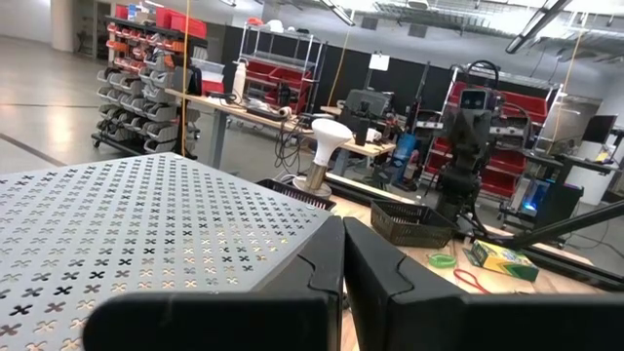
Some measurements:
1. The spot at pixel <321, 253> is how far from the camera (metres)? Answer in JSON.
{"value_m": 0.077}
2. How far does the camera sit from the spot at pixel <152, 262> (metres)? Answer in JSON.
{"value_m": 0.181}
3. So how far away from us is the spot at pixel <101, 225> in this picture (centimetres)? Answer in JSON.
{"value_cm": 20.3}
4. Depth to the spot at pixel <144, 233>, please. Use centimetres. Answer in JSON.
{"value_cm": 20.7}
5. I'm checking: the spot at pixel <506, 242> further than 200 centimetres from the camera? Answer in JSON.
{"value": false}
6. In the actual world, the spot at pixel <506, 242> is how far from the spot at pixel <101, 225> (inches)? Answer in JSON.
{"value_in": 28.8}
